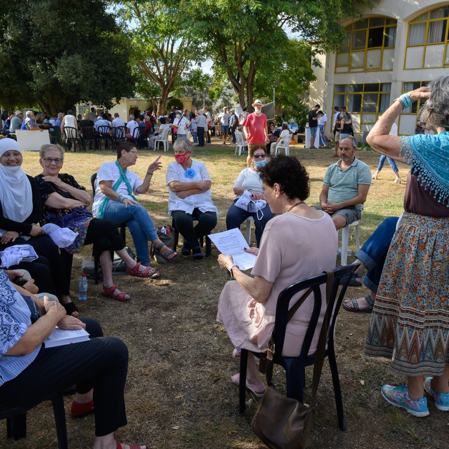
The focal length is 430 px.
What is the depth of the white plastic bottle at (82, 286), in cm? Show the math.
Edges: (83, 272), (82, 300)
Actual size ~ 27.5 cm
Size in pixels = sqrt((83 - 82)**2 + (300 - 272)**2) = 28 px
Depth = focal length * actual size / size in pixels = 430 * 27.5 / 28 = 422.3 cm
